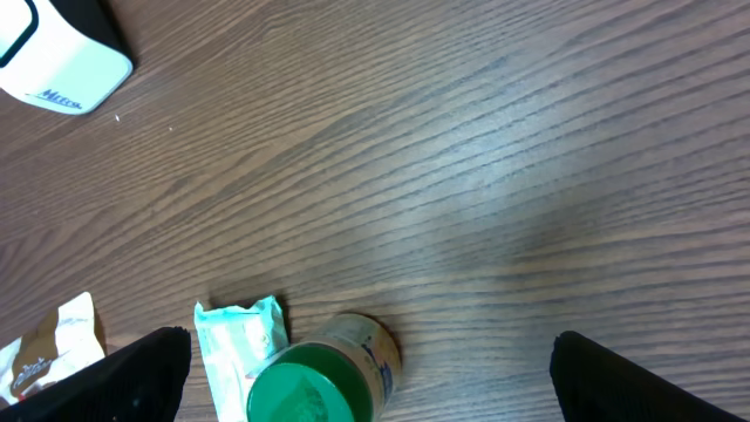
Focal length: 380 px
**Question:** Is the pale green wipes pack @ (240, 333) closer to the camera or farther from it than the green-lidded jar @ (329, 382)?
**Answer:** Farther

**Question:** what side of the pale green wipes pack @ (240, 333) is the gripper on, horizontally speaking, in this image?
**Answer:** Right

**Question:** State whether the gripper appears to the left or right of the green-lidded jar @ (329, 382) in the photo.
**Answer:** Right

